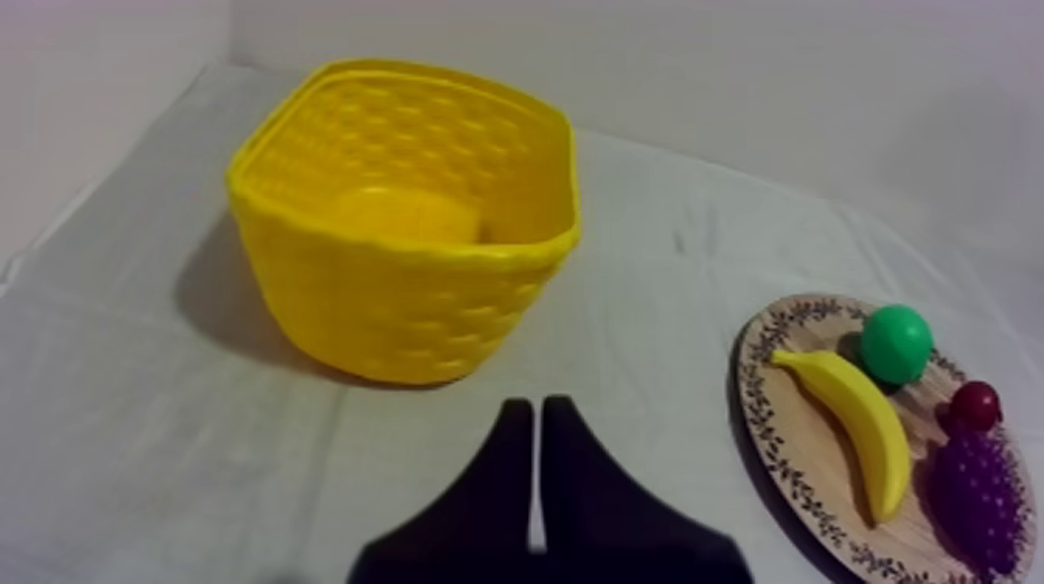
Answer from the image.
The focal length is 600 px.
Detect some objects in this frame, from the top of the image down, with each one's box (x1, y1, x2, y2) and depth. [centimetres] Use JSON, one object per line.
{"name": "yellow plastic basket", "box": [228, 61, 579, 384], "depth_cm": 46.5}
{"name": "round wooden plate", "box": [733, 295, 1036, 584], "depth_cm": 36.4}
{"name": "green ball", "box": [859, 304, 934, 384], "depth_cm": 42.0}
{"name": "yellow banana", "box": [771, 349, 910, 523], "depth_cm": 36.3}
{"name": "red ball", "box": [949, 381, 1002, 432], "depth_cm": 40.1}
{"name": "purple grape bunch", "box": [929, 430, 1021, 575], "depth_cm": 31.8}

